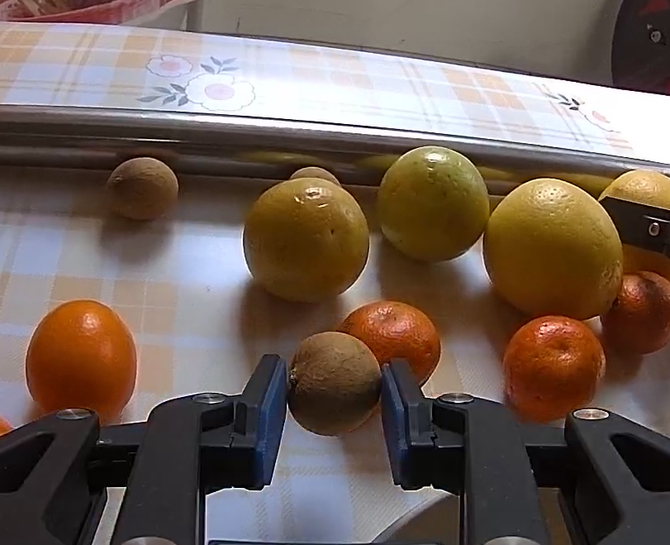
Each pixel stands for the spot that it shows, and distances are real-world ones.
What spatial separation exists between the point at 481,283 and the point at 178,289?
128mm

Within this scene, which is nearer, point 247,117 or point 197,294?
point 197,294

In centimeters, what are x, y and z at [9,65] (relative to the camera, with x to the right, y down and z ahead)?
(-19.0, -11.7, 30.9)

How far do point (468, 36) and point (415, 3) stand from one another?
0.561ft

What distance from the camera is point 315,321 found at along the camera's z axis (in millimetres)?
233

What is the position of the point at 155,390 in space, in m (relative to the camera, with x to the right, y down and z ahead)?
(-0.060, 0.040, 0.200)

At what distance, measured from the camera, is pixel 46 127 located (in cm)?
24.3

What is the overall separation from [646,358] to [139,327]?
0.215m

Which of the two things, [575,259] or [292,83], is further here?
[292,83]

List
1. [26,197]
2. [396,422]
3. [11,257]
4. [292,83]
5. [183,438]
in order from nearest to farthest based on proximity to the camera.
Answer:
[183,438] < [396,422] < [11,257] < [26,197] < [292,83]

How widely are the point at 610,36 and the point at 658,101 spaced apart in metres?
1.169

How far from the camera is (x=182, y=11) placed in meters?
1.054

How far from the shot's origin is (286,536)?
0.176 m

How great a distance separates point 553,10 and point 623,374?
139.6cm

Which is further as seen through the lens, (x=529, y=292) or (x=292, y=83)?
(x=292, y=83)

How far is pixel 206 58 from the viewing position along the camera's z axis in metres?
0.351

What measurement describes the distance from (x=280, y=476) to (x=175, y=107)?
0.203 metres

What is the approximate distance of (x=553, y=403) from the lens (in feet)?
0.678

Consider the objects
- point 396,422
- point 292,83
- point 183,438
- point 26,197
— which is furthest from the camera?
point 292,83

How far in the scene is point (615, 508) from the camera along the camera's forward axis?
69 millimetres

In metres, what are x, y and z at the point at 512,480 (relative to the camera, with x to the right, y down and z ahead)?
(0.024, 0.029, 0.079)

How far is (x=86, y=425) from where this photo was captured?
0.302 feet

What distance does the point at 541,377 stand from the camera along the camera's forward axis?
0.674 ft
